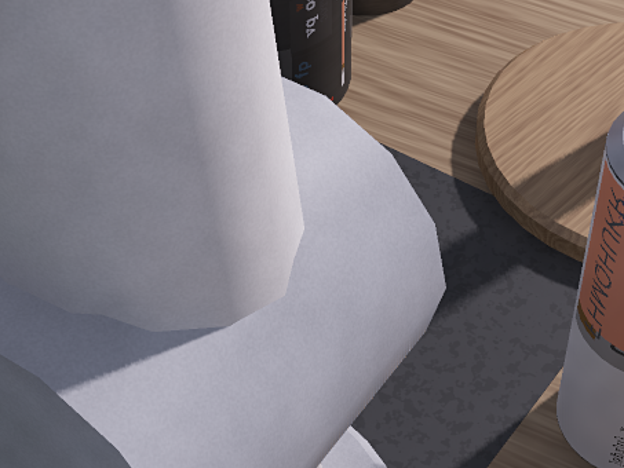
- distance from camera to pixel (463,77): 62.3 centimeters
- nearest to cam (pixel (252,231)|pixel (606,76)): pixel (252,231)
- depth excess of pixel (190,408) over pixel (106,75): 4.2 centimeters
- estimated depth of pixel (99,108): 25.7 centimeters
